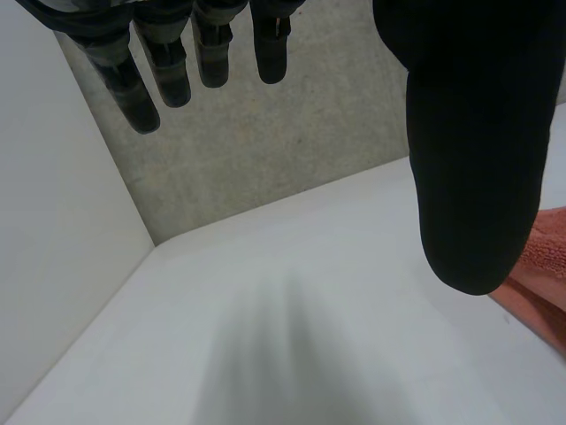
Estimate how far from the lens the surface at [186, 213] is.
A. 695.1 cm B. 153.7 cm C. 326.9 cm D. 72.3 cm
D.
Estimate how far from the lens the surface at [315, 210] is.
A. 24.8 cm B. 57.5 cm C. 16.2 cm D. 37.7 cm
B.
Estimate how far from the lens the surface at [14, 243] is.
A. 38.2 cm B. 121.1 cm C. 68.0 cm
A.
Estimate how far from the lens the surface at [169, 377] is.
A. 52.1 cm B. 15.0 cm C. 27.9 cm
C.
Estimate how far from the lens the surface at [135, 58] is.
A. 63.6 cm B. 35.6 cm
A.
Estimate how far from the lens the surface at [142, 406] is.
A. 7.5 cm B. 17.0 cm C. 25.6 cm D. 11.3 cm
C.
